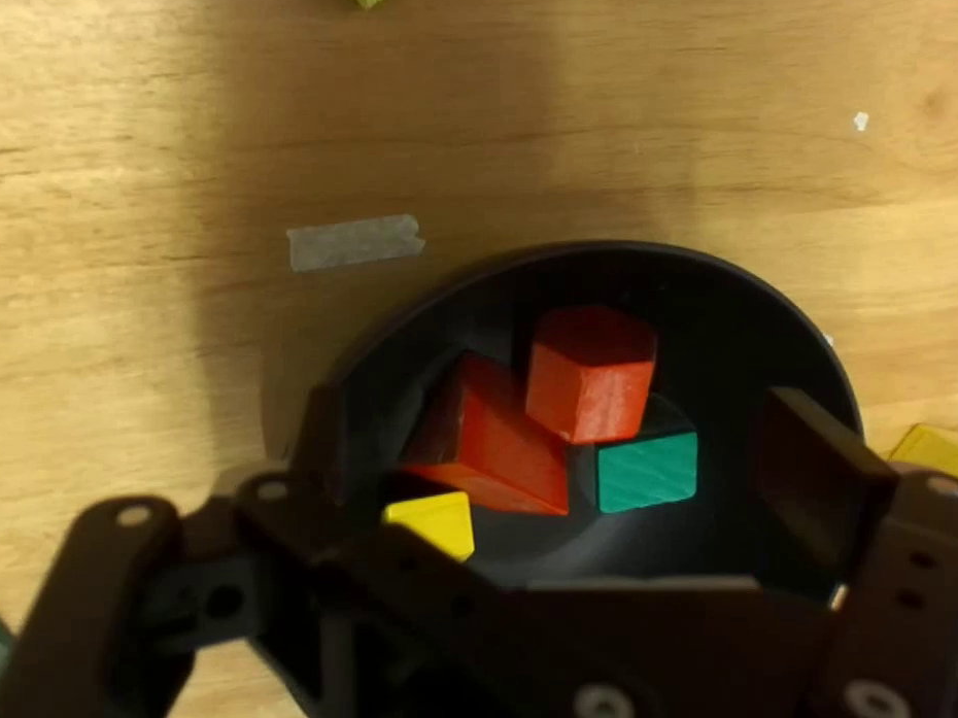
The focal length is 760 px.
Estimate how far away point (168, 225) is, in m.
0.219
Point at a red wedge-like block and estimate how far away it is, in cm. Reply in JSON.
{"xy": [504, 444], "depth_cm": 22.4}
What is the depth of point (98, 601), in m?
0.089
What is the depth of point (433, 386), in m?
0.246
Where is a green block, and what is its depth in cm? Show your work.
Position in the image: (646, 472)
Endpoints: (596, 483), (696, 463)
Size in pixels = √((696 - 596)² + (483 - 463)²) = 102 px
Physical size ≈ 3.2 cm
Depth = focal length · physical size / size in pixels = 760 · 3.2 / 102 = 23.8 cm
